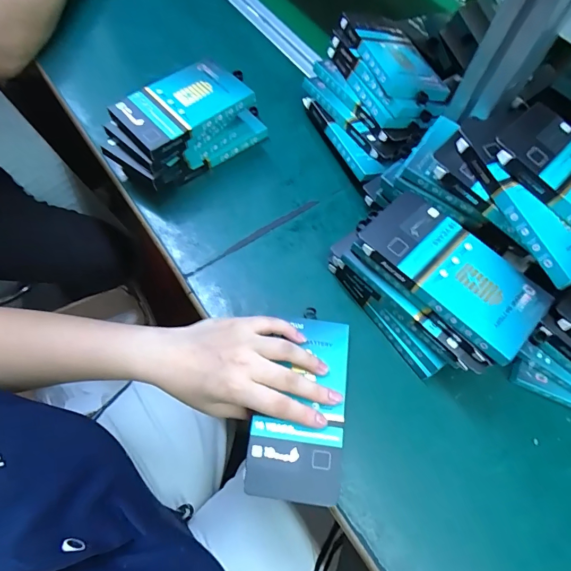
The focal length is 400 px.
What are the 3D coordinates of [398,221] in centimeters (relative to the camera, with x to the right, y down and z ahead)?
(10.0, -5.6, 34.8)

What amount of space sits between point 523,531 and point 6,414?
40.2cm

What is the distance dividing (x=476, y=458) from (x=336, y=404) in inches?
5.07

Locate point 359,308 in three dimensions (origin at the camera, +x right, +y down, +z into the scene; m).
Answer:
(0.074, 0.023, 0.396)

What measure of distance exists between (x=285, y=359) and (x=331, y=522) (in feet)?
0.828

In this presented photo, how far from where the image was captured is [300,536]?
1.492ft

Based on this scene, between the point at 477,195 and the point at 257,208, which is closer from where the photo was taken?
the point at 477,195

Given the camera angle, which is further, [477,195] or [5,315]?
[5,315]

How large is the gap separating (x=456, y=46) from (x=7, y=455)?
1.978 feet

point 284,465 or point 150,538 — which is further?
point 284,465

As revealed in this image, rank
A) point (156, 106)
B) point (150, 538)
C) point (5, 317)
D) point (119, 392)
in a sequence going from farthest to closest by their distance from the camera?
point (119, 392) → point (156, 106) → point (5, 317) → point (150, 538)

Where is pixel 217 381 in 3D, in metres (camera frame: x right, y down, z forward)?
(-0.055, 0.078, 0.325)

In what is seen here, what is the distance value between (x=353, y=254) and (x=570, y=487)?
0.266m

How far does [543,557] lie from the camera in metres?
0.312

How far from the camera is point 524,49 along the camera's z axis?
0.308 m

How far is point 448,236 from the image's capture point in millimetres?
341

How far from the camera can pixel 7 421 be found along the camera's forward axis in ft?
0.872

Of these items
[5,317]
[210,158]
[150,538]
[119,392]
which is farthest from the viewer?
[119,392]

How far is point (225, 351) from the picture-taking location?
33.3 cm

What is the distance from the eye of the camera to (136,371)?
344 millimetres

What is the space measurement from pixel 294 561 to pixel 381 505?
0.609 ft

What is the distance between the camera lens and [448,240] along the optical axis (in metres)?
0.340

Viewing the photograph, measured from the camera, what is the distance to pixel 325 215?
0.437m
